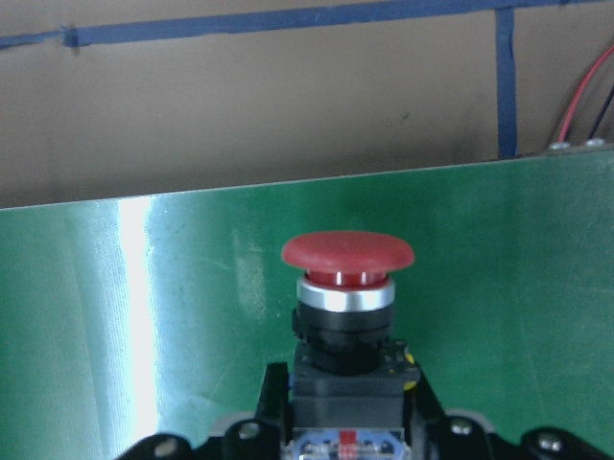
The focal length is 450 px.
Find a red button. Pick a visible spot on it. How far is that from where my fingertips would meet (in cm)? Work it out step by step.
Where the fingertips would meet: at (341, 390), depth ≈ 16.0 cm
Red button: at (346, 258), depth ≈ 13.6 cm
Ahead = object depth − fingertip depth = 13.6 − 16.0 = -2.4 cm
Right of the fingertips ≈ 0.0 cm
Down from the fingertips ≈ -4.9 cm
Distance = √(ahead² + right² + down²) = √((-2.4)² + 0.0² + (-4.9)²) = 5.5 cm
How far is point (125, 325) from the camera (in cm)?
19.1
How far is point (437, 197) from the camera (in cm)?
18.2
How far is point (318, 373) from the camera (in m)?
0.138
